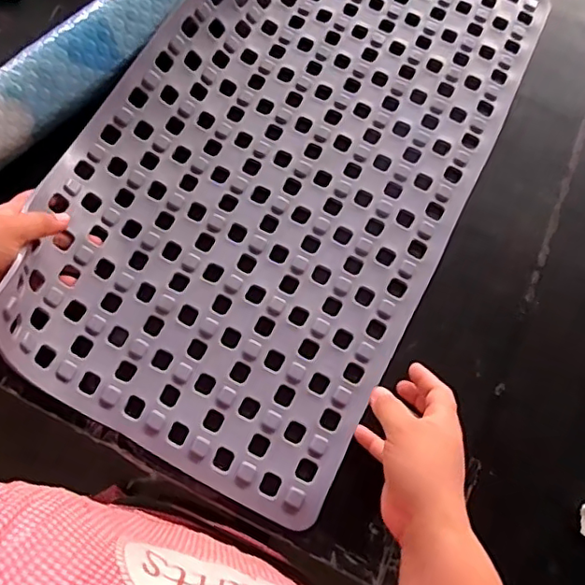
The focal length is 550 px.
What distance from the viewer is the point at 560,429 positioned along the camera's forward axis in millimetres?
544

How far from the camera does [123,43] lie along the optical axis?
54.7cm

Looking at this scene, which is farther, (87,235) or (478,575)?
(87,235)

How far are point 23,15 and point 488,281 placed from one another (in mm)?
607

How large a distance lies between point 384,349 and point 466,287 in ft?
0.346

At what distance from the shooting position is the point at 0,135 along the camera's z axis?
0.505 m

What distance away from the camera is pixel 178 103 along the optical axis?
0.582 m

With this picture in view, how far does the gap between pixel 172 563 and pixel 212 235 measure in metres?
0.316

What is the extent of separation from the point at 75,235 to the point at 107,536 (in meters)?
0.310

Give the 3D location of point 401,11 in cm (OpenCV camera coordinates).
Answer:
(13.2, -34.3, 65.7)

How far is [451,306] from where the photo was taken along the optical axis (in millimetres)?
562

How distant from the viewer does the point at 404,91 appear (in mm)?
626

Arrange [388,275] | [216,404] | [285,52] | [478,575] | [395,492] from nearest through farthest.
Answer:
[478,575] → [395,492] → [216,404] → [388,275] → [285,52]

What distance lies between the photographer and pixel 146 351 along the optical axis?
52.0 cm

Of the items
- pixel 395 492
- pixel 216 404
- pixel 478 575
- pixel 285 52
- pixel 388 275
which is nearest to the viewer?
pixel 478 575

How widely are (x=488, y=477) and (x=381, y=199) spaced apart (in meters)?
0.283

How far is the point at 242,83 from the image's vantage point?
1.997 ft

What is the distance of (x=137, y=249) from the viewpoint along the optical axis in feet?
1.793

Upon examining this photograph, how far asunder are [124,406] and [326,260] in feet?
0.794

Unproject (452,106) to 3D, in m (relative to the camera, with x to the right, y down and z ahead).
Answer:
(0.181, -0.213, 0.626)

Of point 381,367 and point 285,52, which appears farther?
point 285,52

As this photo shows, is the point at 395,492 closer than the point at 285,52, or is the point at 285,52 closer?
the point at 395,492

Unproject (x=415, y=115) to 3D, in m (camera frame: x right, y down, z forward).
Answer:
(0.138, -0.201, 0.619)
